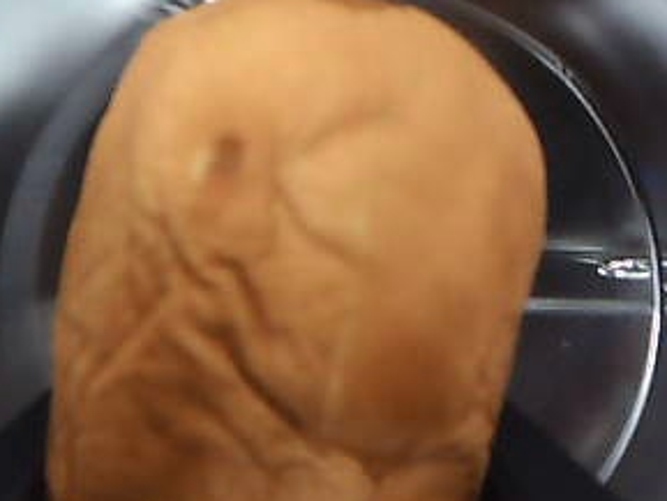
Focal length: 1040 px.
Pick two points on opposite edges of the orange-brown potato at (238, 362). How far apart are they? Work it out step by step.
Real size ~ 4.1 cm
Edges: (53, 318), (498, 424)
Size in pixels = sqrt((498 - 53)**2 + (424 - 318)**2) = 457 px
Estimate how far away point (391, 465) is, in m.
0.085
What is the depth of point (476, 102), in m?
0.090
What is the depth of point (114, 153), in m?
0.093
